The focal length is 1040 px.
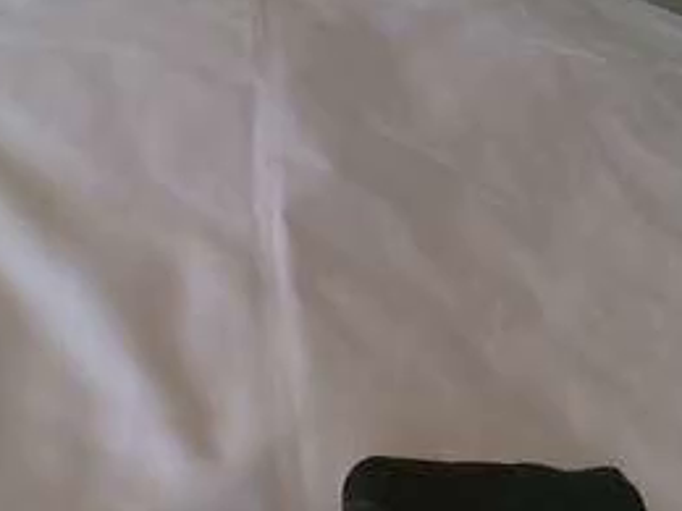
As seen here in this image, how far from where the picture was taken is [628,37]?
3.066 feet

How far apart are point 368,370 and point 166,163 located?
12.4 cm

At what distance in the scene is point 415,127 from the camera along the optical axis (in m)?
0.503

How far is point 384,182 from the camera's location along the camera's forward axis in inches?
16.77

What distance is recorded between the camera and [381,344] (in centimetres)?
31.3

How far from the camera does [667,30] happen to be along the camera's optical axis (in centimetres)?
112.4

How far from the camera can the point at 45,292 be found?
11.10 inches

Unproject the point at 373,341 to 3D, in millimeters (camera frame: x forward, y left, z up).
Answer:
(312, -10, -26)

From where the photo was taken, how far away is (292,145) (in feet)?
1.363

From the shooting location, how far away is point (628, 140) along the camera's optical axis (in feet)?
2.064

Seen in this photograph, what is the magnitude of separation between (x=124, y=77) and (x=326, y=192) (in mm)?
105

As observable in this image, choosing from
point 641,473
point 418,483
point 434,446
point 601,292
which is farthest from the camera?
point 601,292

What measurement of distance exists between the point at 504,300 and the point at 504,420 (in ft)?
0.264

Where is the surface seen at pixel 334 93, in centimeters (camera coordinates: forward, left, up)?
(49.3, 0.3, 7.6)

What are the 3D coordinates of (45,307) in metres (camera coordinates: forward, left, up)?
(0.276, 0.079, -0.014)

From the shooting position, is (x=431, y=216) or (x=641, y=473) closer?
(x=641, y=473)

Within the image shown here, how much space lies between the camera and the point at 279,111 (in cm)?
44.3

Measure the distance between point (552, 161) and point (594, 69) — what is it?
0.224 metres

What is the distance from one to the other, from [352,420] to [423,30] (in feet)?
1.437

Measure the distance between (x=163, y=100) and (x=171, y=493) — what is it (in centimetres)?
22.9

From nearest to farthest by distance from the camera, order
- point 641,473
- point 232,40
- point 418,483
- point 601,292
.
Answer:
point 418,483 < point 641,473 < point 601,292 < point 232,40

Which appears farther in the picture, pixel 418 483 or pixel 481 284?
pixel 481 284

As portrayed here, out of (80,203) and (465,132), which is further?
(465,132)
